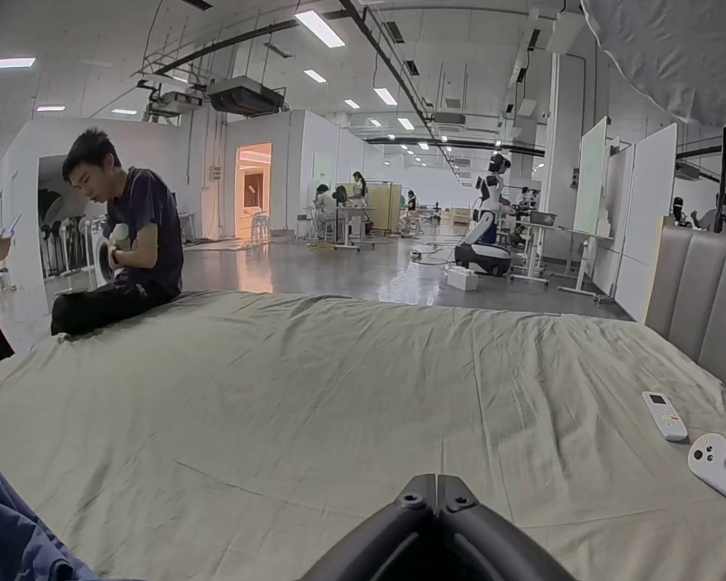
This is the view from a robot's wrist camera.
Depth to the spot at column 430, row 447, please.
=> About 0.38 m.
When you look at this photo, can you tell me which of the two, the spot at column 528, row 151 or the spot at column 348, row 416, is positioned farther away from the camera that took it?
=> the spot at column 528, row 151
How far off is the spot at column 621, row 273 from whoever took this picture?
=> Depth: 2.59 m.
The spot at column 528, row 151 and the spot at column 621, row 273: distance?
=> Just about 4.56 m.
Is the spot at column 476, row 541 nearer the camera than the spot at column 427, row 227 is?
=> yes
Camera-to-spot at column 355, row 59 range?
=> It's roughly 6.13 m from the lens.
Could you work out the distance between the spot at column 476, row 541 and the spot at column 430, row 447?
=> About 0.36 m apart.
